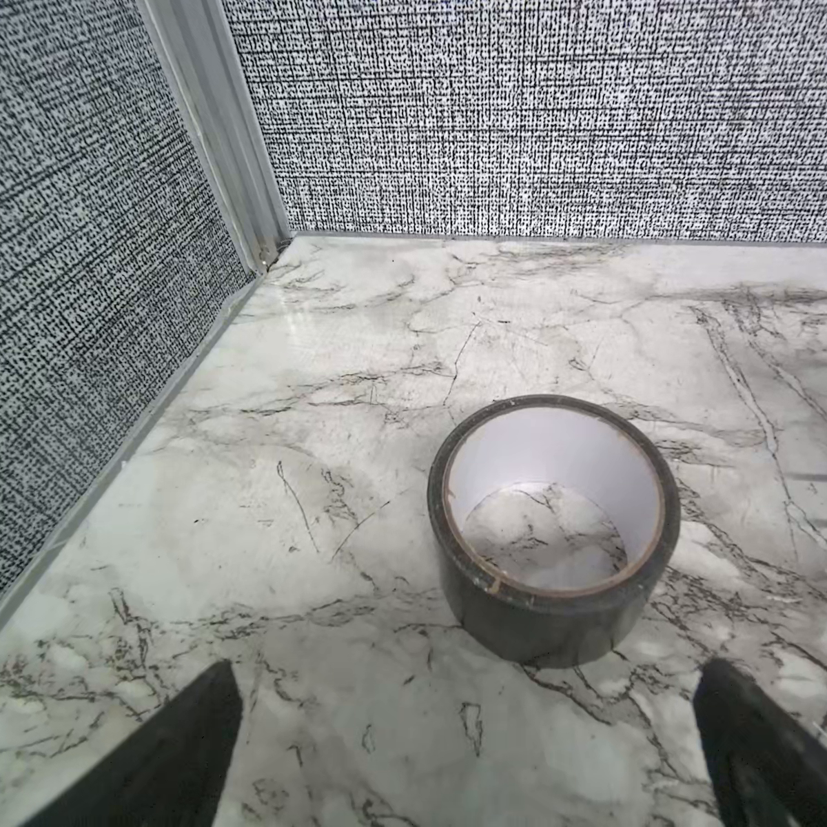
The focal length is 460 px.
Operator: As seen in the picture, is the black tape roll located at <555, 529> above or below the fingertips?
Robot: Above.
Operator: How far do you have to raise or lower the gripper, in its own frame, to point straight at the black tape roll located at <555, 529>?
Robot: 5.1 cm down.
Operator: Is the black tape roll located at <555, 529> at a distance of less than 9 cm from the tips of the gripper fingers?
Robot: No.
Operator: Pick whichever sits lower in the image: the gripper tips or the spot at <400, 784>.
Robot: The spot at <400, 784>.
